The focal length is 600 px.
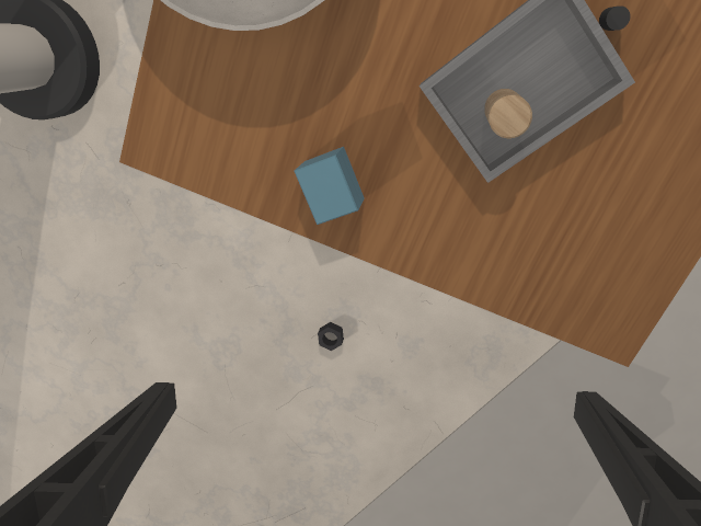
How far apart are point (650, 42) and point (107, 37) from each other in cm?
37.9

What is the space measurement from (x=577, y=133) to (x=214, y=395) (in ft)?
1.230

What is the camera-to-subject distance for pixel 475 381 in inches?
19.57

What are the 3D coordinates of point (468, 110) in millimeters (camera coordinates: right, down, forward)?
(83, -107, 417)

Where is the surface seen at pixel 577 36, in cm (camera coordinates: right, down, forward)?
(15.0, -14.9, 39.0)

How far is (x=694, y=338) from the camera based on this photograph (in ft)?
4.014

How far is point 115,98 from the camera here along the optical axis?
17.99 inches

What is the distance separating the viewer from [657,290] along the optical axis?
446 millimetres

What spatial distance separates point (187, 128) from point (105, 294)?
16.9 cm

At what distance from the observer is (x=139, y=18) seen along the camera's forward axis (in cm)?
43.3

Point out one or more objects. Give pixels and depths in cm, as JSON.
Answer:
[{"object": "nut", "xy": [328, 342], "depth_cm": 49.9}, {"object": "cap", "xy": [615, 18], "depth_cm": 36.8}, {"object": "block", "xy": [330, 185], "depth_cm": 41.8}, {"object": "cylinder", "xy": [507, 113], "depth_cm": 36.6}, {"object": "tray", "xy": [531, 66], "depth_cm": 40.1}]

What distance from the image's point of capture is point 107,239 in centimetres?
50.1

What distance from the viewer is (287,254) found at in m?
0.482

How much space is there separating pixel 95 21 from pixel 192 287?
215mm

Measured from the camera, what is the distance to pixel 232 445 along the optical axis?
0.560 m
